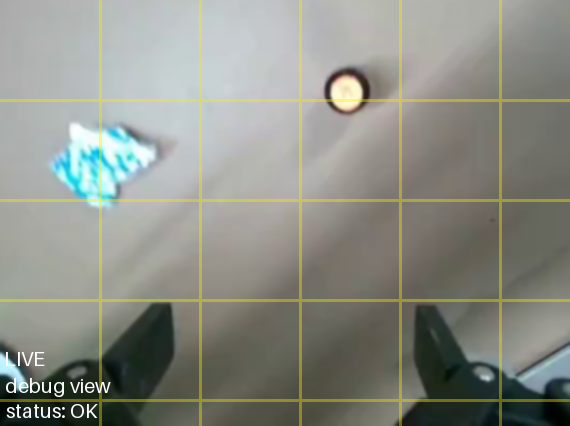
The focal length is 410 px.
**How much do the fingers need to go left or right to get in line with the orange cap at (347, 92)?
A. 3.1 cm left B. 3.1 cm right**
B. 3.1 cm right

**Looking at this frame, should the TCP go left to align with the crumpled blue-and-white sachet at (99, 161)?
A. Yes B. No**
A. Yes

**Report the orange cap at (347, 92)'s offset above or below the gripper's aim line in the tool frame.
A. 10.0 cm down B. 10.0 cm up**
B. 10.0 cm up

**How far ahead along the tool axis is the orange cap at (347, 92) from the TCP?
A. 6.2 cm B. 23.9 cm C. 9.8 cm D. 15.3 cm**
B. 23.9 cm

